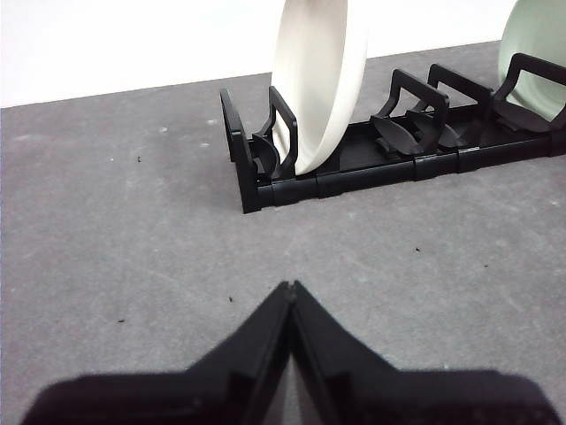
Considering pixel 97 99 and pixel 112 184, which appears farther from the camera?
pixel 97 99

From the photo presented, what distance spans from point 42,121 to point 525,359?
2.077ft

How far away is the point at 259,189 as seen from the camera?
362 millimetres

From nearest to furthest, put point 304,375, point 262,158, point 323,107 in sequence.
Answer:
point 304,375 < point 323,107 < point 262,158

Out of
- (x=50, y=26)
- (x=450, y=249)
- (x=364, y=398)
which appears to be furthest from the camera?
(x=50, y=26)

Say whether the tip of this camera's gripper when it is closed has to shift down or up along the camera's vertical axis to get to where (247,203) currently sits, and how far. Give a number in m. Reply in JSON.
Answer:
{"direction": "up", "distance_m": 0.038}

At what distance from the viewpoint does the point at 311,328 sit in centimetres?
9.6

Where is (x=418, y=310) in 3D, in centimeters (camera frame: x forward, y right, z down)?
(26.2, 8.4, 6.3)

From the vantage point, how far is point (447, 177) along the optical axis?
0.391 metres

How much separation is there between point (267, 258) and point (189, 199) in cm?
11.9

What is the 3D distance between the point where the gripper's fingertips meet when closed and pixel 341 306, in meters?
0.153

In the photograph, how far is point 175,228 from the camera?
35.0 cm

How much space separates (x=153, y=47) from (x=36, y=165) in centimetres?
28.4

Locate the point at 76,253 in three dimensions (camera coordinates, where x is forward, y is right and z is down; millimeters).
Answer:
(329, -174, 33)

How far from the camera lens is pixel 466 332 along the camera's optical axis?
246mm

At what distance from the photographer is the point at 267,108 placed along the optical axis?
566 millimetres

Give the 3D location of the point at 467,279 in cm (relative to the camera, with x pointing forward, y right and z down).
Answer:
(28.1, 12.4, 4.6)

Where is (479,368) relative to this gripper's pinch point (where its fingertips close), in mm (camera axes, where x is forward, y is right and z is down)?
(103, 105, 58)

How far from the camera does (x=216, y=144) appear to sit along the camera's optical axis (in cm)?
48.2

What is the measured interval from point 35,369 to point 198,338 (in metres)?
0.098

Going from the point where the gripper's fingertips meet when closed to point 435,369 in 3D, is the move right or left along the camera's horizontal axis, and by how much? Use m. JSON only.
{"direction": "right", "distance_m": 0.081}

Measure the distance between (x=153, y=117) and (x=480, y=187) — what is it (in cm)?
42.6

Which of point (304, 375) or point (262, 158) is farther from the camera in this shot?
point (262, 158)

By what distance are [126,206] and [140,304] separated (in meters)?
0.132

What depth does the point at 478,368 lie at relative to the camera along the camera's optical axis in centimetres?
22.6

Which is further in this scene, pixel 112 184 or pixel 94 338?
pixel 112 184

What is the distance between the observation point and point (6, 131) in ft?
1.806
